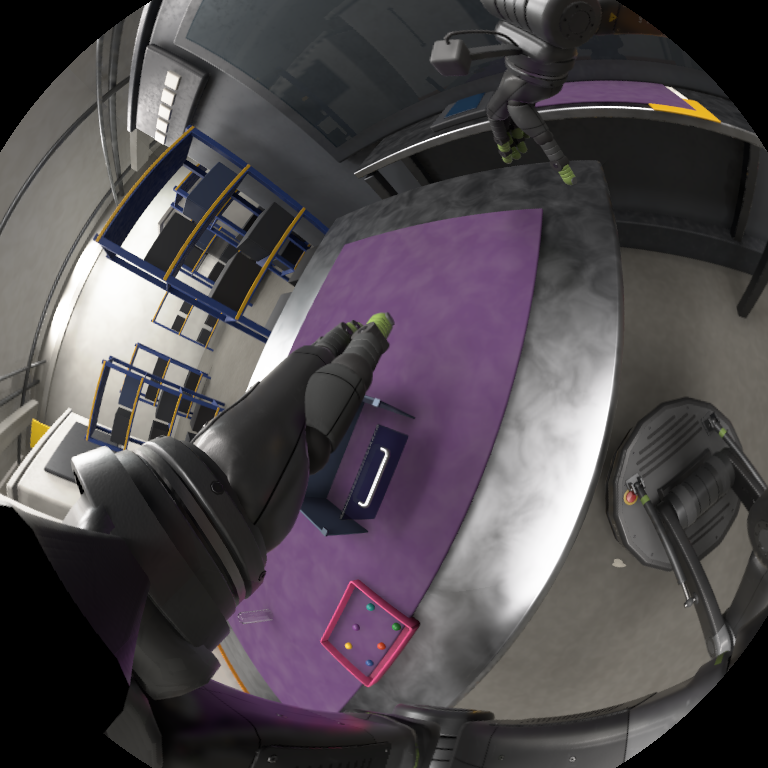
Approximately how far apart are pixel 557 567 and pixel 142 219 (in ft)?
25.07

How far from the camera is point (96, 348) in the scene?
3.47 m

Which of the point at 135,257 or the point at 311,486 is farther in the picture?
the point at 135,257

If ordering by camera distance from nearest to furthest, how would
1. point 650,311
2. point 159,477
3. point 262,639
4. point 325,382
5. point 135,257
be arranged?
point 159,477 < point 325,382 < point 262,639 < point 650,311 < point 135,257

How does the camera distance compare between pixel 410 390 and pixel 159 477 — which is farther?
pixel 410 390

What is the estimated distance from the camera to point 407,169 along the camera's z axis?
117.4cm

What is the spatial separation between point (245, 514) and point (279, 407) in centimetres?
3.9

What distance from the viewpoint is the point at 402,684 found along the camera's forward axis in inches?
7.87

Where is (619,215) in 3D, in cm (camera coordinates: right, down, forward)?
(112.4, -80.4, 75.4)

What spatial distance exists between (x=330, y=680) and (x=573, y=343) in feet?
2.02

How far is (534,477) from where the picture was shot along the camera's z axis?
23.9 centimetres

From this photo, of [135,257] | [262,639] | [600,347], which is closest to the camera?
[600,347]

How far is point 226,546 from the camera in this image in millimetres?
50

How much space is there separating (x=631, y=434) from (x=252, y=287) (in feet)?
6.56

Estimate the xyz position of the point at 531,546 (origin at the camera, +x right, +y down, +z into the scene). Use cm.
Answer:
(15.0, 16.5, 21.2)

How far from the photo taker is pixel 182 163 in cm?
114.0

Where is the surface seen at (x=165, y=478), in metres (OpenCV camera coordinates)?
(-0.053, 0.023, 0.047)

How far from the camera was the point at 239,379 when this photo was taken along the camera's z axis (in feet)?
10.08

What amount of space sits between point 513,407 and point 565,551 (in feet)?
0.56

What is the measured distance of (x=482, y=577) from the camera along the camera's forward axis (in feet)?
0.74

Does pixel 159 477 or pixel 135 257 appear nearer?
pixel 159 477

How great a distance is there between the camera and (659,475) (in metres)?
0.44

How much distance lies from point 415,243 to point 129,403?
320.8 cm
